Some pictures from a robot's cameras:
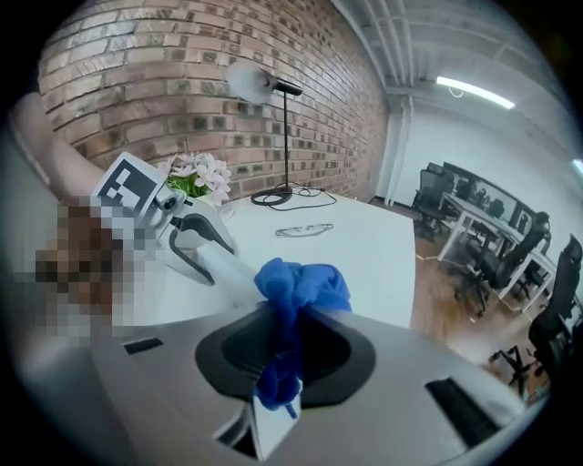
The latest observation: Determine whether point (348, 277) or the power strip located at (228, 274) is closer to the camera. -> The power strip located at (228, 274).
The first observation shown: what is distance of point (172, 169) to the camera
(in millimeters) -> About 276 millimetres.
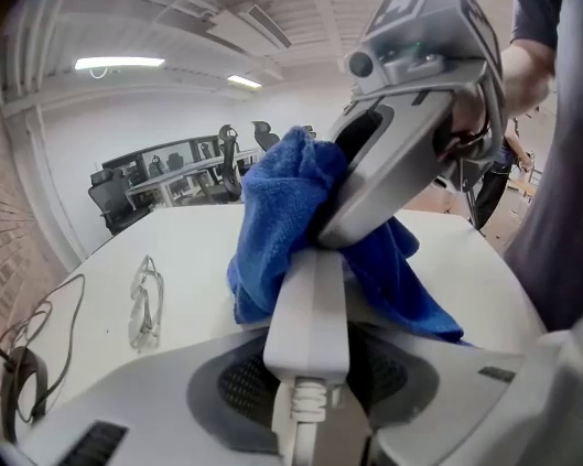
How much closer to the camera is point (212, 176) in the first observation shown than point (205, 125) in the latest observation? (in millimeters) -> 3465 millimetres.
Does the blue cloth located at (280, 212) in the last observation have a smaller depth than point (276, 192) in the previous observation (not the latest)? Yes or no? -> Yes.
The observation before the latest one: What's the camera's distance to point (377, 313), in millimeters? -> About 155 millimetres.
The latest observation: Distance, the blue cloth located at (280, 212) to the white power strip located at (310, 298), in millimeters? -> About 40 millimetres.
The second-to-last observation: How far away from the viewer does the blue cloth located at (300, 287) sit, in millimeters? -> About 79 millimetres.
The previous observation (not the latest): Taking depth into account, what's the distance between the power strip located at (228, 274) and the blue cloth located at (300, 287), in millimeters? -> About 127 millimetres.
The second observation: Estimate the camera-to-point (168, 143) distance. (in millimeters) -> About 3166 millimetres.
